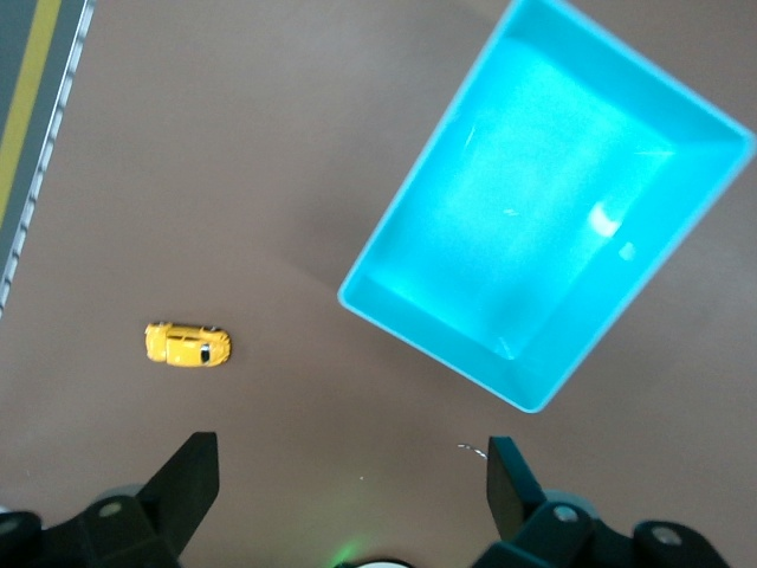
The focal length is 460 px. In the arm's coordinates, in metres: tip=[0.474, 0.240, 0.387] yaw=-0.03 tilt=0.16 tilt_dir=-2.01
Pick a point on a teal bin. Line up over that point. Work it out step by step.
Teal bin: pixel (571, 162)
Spot straight below the gripper: (394, 264)
Error right in the image ≈ 0.195 m
Error up in the image ≈ 0.112 m
Image right, in the arm's axes = (cos(yaw), sin(yaw)) = (cos(-0.03), sin(-0.03)) = (1.000, -0.030)
Image up, in the arm's axes = (-sin(yaw), cos(yaw)) = (0.030, 1.000)
Move = error right * image right + error up * image up = 0.195 * (1.000, -0.030) + 0.112 * (0.030, 1.000) = (0.198, 0.106) m
Goal = tip + move = (0.474, 0.240) + (0.198, 0.106) = (0.672, 0.346) m
Distance to move = sqrt(0.198^2 + 0.106^2) = 0.225 m
Lined up before the move (within 0.02 m)? 0.225 >= 0.02, so no
